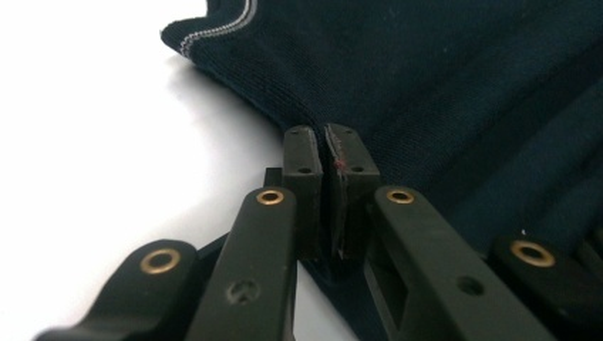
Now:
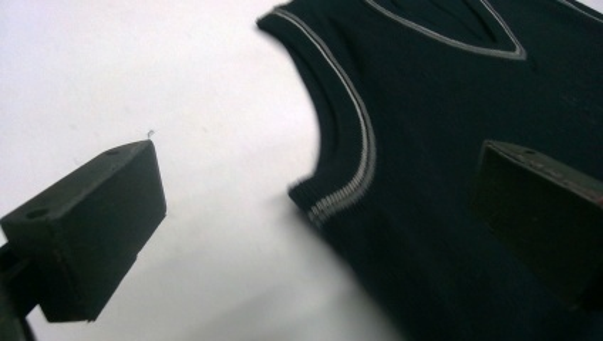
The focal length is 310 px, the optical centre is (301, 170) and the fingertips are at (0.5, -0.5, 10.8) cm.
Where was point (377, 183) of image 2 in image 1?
[252, 26]
